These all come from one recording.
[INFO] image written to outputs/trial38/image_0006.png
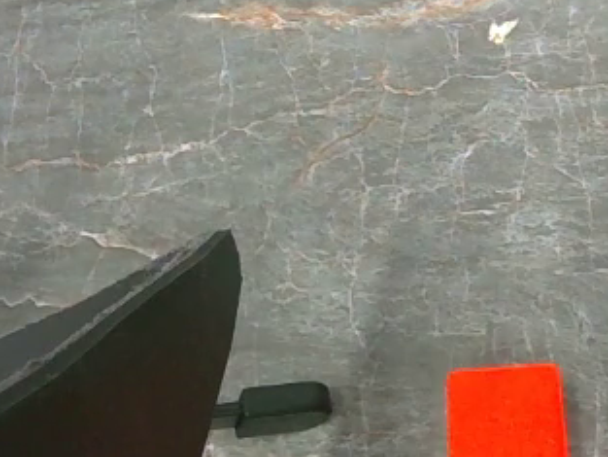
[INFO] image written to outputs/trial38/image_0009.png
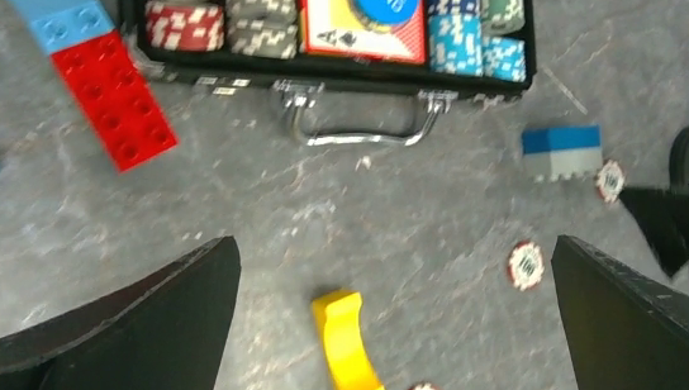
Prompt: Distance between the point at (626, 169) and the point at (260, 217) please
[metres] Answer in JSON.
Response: {"value_m": 0.372}

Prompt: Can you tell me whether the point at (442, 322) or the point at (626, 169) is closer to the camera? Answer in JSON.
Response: {"value": "point at (442, 322)"}

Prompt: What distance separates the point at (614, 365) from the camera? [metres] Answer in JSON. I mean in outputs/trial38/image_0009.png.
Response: {"value_m": 0.103}

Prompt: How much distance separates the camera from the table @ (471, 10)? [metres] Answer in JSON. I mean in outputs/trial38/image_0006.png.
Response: {"value_m": 0.256}

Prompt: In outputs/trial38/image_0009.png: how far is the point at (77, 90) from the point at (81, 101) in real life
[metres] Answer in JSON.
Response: {"value_m": 0.006}

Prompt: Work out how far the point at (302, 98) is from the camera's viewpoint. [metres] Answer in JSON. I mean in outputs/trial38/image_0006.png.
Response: {"value_m": 0.258}

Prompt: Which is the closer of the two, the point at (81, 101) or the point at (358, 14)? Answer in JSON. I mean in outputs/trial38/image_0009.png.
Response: {"value": "point at (81, 101)"}

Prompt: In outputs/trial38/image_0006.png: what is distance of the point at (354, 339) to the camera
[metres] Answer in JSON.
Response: {"value_m": 0.222}

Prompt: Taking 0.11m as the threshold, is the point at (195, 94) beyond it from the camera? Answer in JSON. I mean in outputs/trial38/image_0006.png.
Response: {"value": true}

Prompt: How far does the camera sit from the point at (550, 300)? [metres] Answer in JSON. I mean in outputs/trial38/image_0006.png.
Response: {"value_m": 0.212}

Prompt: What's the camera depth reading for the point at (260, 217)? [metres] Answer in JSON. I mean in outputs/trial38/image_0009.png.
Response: {"value_m": 0.361}

